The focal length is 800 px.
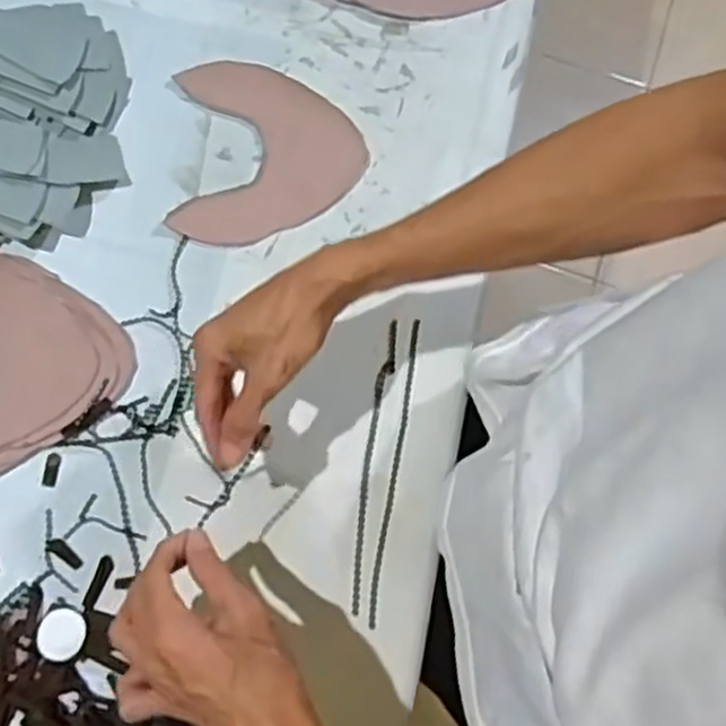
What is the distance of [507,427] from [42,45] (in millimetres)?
477

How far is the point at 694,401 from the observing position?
0.336 metres

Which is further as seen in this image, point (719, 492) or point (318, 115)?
point (318, 115)

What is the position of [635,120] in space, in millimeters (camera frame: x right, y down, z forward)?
(134, -122, 407)

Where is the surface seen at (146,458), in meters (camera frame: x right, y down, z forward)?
(-0.175, 0.075, 0.639)

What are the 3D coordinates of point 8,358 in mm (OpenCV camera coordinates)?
(-292, -4, 633)

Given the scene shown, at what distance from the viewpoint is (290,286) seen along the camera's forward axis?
0.503 metres

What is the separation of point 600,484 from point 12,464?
455 mm

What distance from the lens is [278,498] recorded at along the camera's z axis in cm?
64.4

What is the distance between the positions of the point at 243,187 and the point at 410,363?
20.6 centimetres

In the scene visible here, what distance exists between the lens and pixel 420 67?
2.324 feet

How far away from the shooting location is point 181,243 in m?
0.661

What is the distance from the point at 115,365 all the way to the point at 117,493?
102mm

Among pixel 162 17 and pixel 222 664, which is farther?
pixel 162 17

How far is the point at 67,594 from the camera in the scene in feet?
2.028

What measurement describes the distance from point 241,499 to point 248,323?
0.628ft

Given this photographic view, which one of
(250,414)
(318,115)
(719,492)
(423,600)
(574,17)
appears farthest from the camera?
(574,17)

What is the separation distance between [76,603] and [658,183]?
1.641ft

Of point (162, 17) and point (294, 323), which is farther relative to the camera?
point (162, 17)

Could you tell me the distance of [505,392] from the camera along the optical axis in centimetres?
59.0

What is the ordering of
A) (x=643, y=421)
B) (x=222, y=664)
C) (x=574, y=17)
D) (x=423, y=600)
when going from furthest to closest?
(x=574, y=17)
(x=423, y=600)
(x=222, y=664)
(x=643, y=421)

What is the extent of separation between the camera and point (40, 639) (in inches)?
23.82

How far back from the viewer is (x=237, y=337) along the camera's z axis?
0.506 m
